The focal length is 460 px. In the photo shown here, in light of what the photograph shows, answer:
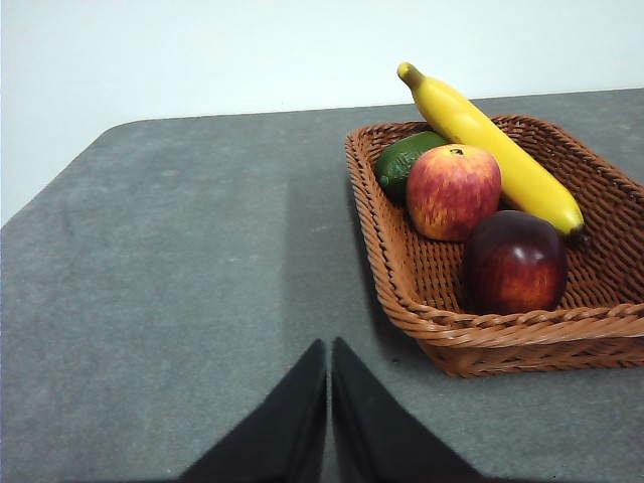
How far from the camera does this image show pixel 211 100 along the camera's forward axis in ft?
2.27

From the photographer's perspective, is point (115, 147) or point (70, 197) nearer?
point (70, 197)

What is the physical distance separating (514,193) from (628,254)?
0.298 feet

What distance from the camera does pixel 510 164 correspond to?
367 millimetres

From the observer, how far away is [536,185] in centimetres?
35.1

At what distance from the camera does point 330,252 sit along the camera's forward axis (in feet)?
1.23

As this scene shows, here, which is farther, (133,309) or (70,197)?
(70,197)

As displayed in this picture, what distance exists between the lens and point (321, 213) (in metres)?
0.43

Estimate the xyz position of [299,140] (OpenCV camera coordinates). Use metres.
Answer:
(-0.040, -0.135, 0.605)

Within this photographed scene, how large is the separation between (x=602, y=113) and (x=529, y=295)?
0.51 metres

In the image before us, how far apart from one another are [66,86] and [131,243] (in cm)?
40.4

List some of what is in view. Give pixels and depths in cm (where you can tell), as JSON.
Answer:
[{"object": "red-orange apple", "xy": [453, 190], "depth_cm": 32.2}, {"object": "yellow banana", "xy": [493, 151]}, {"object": "plum", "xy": [513, 262], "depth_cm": 25.8}, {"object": "dark green fruit", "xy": [405, 162], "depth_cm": 38.6}]

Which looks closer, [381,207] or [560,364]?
[560,364]

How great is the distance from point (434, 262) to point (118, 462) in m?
0.23

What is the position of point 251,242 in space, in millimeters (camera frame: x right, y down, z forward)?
(-68, 0, 393)

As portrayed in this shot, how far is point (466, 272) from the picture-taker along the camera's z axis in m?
0.29

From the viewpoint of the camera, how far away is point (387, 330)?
0.965 feet

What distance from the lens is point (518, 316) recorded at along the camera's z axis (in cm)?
20.9
